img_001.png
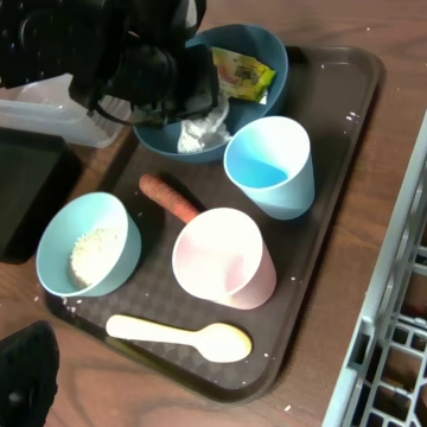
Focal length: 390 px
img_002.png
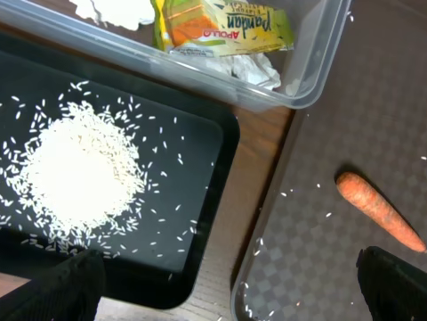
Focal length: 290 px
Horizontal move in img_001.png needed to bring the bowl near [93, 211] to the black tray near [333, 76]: right.
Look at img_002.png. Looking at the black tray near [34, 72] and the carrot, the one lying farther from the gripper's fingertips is the black tray.
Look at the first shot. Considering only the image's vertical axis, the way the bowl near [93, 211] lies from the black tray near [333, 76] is down.
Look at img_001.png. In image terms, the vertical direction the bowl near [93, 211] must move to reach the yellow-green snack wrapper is up.
